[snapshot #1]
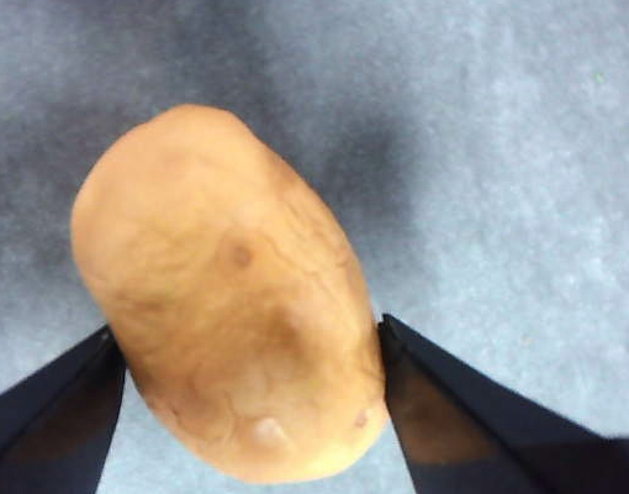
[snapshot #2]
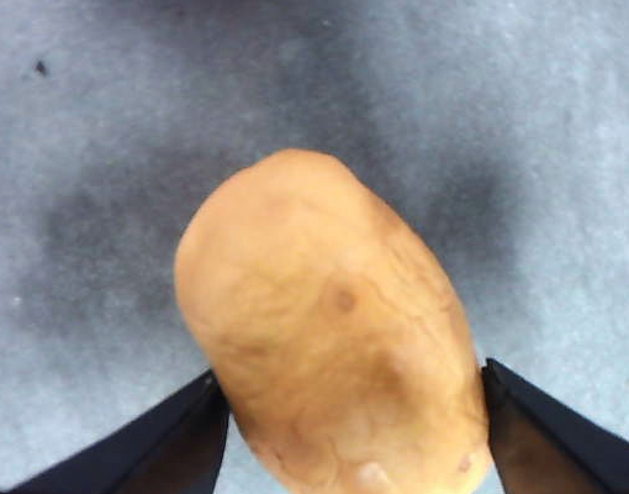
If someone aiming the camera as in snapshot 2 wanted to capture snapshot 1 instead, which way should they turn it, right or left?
right
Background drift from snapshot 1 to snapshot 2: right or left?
right
